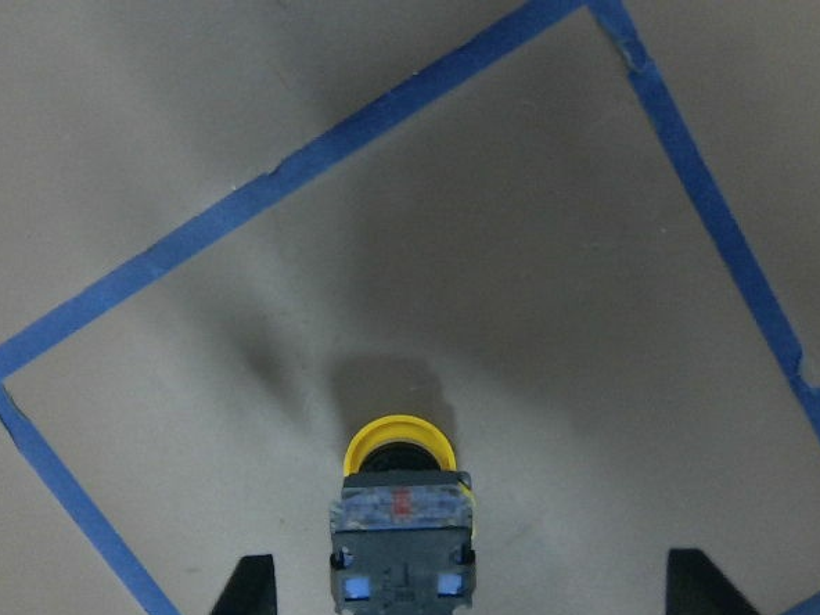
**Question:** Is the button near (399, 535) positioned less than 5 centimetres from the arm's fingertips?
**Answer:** yes

